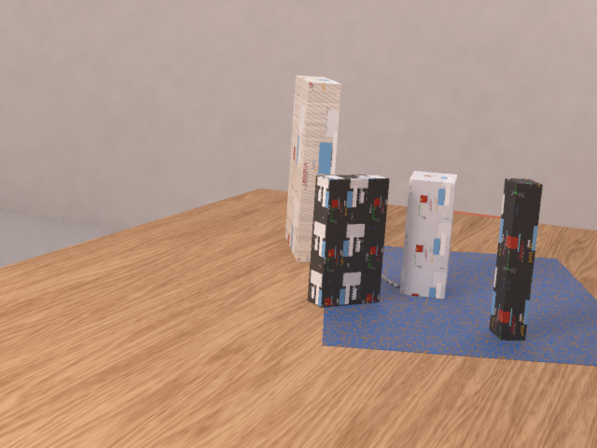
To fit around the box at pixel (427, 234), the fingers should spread 7 centimetres.
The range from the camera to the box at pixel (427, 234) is 145 centimetres.
